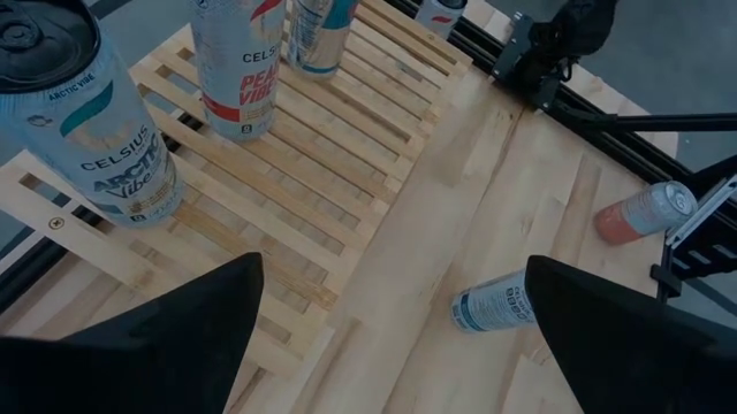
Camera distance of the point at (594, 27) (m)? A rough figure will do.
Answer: About 0.55 meters.
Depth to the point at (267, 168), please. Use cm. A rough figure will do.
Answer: It's 32 centimeters away.
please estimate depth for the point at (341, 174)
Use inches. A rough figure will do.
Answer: I'd estimate 13 inches.
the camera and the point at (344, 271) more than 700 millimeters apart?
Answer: No
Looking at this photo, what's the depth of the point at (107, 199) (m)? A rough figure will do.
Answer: I'd estimate 0.22 meters.
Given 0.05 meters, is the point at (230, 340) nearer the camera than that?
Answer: No
